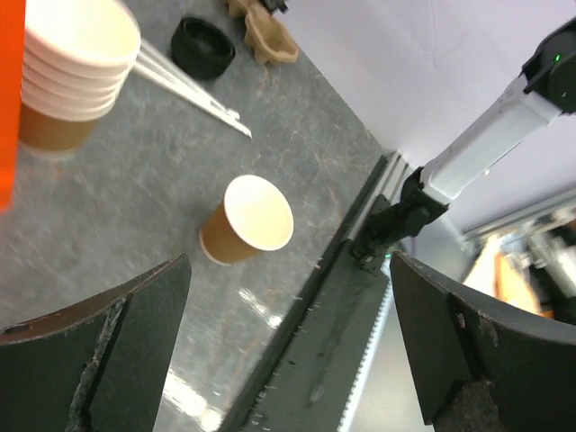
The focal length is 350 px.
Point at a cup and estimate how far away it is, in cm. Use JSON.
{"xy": [250, 224], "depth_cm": 37.1}
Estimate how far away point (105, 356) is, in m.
0.084
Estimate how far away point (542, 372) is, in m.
0.059
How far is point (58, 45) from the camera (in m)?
0.242
